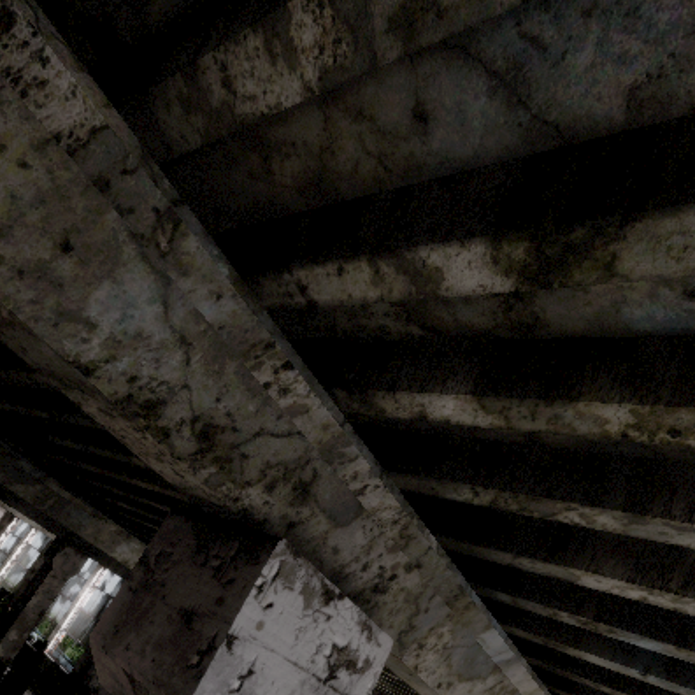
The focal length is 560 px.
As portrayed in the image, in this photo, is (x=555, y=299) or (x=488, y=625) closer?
(x=555, y=299)

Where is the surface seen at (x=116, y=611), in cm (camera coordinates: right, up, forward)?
(-76, -87, 166)

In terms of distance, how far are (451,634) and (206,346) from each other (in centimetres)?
190

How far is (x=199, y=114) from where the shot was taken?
51.4 inches

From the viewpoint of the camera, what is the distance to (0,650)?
1107 centimetres

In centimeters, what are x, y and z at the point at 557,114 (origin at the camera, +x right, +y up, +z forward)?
(37, 41, 118)

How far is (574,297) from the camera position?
147 centimetres

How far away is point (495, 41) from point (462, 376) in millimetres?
846

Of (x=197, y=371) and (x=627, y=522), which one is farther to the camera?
(x=627, y=522)

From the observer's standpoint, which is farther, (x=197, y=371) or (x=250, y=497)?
(x=250, y=497)

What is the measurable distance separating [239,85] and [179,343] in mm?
577

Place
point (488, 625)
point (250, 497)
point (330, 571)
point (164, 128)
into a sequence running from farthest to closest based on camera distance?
point (488, 625)
point (330, 571)
point (250, 497)
point (164, 128)

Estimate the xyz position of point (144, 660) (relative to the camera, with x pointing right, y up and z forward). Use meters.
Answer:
(-0.59, -0.92, 1.47)

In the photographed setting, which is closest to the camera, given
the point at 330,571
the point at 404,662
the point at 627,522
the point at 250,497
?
the point at 250,497

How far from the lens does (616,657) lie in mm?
2826

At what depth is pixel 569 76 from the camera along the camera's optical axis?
1.13 metres

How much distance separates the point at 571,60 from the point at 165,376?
3.39 ft

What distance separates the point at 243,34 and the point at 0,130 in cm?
49

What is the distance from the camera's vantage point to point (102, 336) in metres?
1.27

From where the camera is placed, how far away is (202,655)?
4.59 feet

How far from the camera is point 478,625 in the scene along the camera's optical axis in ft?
8.40

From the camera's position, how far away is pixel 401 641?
230 cm

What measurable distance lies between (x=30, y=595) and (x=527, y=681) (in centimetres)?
1288
